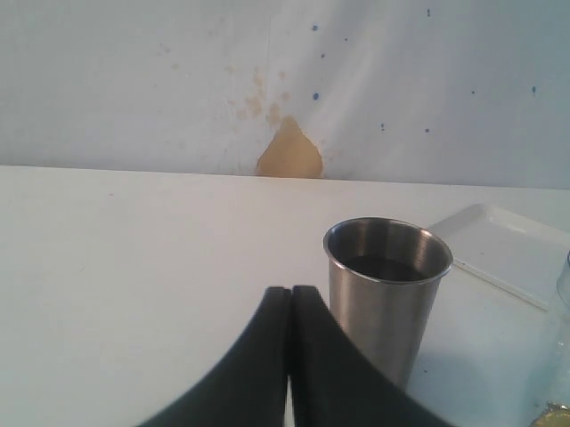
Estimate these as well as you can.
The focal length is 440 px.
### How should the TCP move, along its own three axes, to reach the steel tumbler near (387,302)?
right 65 mm / down 93 mm / forward 139 mm

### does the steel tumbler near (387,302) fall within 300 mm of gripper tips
yes

